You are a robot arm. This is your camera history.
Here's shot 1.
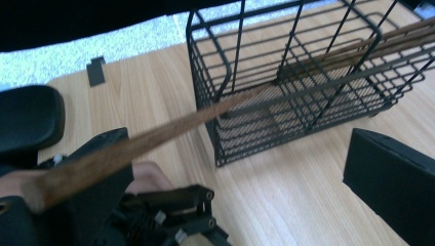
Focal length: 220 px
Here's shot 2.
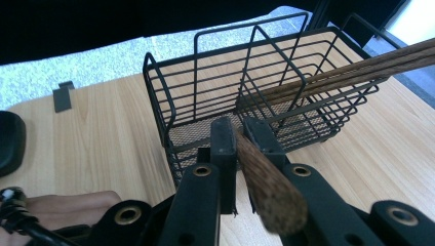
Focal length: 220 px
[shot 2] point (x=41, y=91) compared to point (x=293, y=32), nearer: point (x=41, y=91)
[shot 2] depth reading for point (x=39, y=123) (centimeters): 29.4
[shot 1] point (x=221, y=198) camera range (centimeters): 22.8
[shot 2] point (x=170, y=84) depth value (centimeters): 35.0
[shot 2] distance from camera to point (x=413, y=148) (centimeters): 30.6
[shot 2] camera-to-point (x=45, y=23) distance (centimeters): 89.3
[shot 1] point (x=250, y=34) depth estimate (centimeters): 35.7
